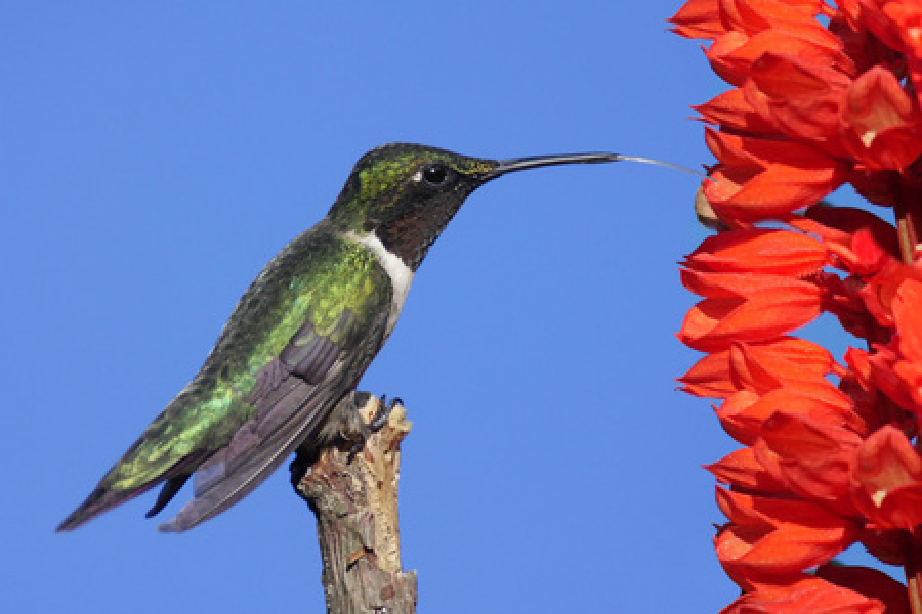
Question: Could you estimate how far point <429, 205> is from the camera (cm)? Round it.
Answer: about 26 centimeters

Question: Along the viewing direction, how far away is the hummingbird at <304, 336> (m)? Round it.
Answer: about 0.25 meters

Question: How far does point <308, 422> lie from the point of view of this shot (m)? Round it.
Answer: about 0.24 meters

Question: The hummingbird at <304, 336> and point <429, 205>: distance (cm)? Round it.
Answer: about 3 centimeters

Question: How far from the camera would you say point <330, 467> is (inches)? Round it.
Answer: about 9 inches

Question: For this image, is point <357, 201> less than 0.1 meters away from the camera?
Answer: no

